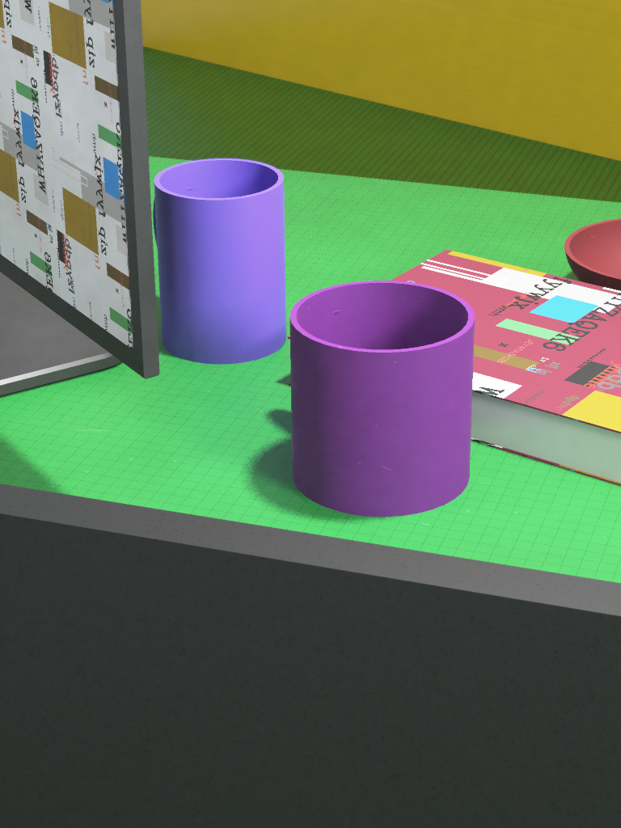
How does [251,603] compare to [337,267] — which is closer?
[251,603]

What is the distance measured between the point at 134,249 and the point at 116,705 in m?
0.22

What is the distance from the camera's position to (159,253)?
101.0 centimetres

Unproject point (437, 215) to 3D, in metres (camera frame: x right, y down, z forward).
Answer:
(0.087, -0.136, 1.230)

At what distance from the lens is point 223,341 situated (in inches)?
39.64

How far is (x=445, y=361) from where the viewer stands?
82.9 centimetres

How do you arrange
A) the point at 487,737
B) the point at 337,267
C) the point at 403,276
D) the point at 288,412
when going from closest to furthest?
the point at 487,737
the point at 288,412
the point at 403,276
the point at 337,267

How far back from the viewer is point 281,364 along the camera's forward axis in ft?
3.32

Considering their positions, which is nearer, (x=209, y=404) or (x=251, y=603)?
(x=251, y=603)

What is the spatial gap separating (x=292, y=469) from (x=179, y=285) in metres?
0.16

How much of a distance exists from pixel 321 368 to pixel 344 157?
3.60 m

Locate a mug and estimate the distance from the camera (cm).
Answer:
[221, 259], 98.5 cm

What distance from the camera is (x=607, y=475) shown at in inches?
34.76

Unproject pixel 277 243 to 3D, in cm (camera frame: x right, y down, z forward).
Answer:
(-1.8, -9.5, 100.3)

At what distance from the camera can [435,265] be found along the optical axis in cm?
106.7

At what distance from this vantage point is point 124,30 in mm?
740

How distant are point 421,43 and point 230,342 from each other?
375.4 cm

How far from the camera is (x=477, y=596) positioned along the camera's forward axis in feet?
1.93
